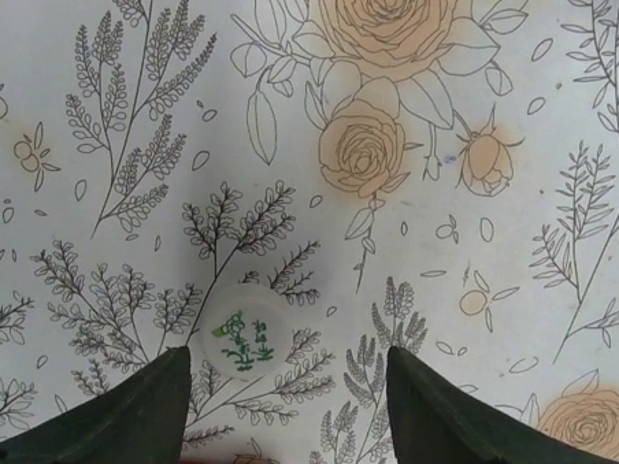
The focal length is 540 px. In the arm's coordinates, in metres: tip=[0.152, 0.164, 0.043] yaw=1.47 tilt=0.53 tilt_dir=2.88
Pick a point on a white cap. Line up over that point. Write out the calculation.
White cap: at (247, 331)
Going straight down, the gripper lands at: (279, 315)
Offset right in the picture: about -0.011 m
Offset up in the picture: about -0.006 m
Picture right, in the arm's axes = (cos(yaw), sin(yaw)) = (cos(1.47), sin(1.47)) = (0.101, 0.995)
Picture up, in the arm's axes = (-sin(yaw), cos(yaw)) = (-0.995, 0.101)
Move = offset right * picture right + offset up * picture up = -0.011 * (0.101, 0.995) + (-0.006) * (-0.995, 0.101) = (0.005, -0.012) m
New position = tip + move = (0.152, 0.164) + (0.005, -0.012) = (0.157, 0.152) m
Distance to move = sqrt(0.005^2 + (-0.012)^2) = 0.013 m
Lined up before moving (within 0.02 m)? 0.013 < 0.02, so yes
